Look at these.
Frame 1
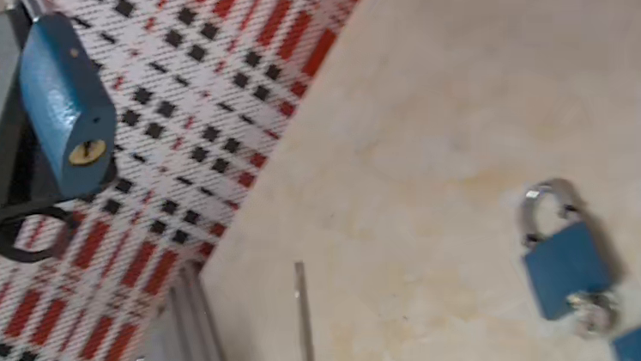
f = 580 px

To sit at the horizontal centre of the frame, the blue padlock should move left.
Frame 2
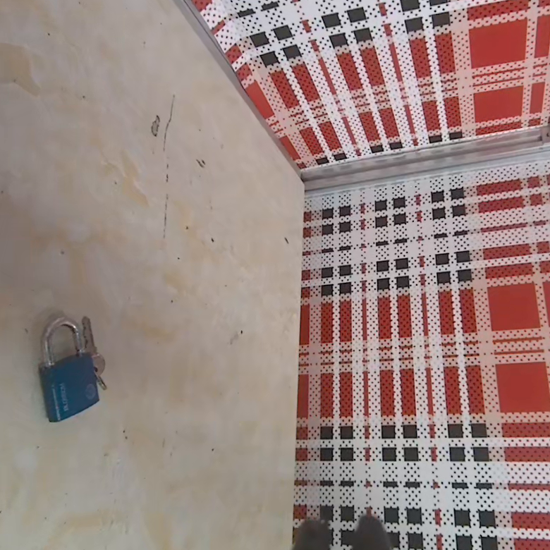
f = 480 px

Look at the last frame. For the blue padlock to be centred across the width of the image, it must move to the right.
